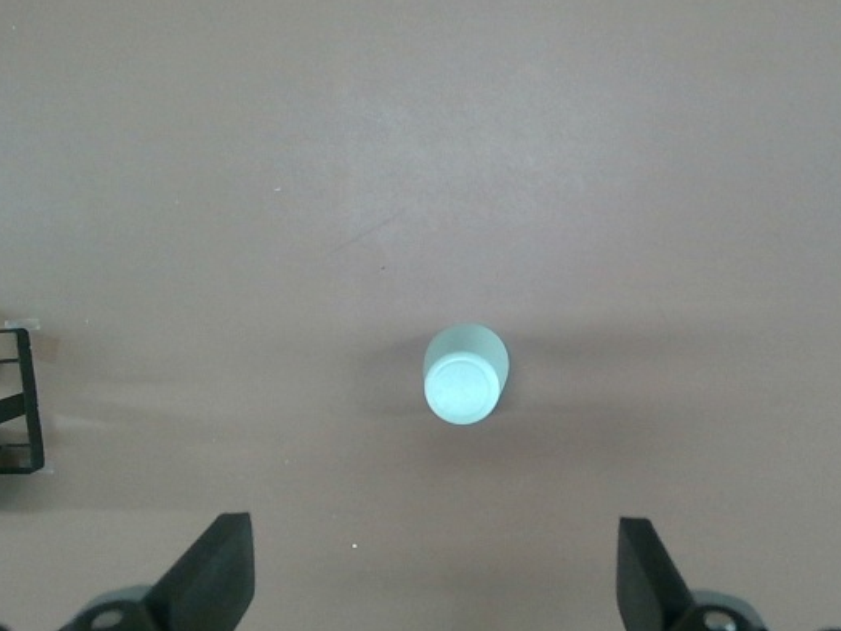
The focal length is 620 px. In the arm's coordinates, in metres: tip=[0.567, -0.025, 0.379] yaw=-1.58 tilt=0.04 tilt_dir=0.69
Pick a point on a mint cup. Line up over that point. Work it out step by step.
Mint cup: at (466, 364)
Going straight down, the gripper lands at: (474, 350)
Offset right in the image ~ -0.005 m
Offset up in the image ~ -0.008 m
Image right, in the arm's axes = (cos(yaw), sin(yaw)) = (cos(-1.58), sin(-1.58)) = (-0.009, -1.000)
Image up, in the arm's axes = (-sin(yaw), cos(yaw)) = (1.000, -0.009)
Move = offset right * image right + offset up * image up = -0.005 * (-0.009, -1.000) + (-0.008) * (1.000, -0.009) = (-0.008, 0.005) m
Target = tip + move = (0.567, -0.025) + (-0.008, 0.005) = (0.559, -0.020) m
Distance to move = sqrt((-0.008)**2 + 0.005**2) = 0.009 m
Lined up before the move (within 0.02 m)? 0.009 < 0.02, so yes
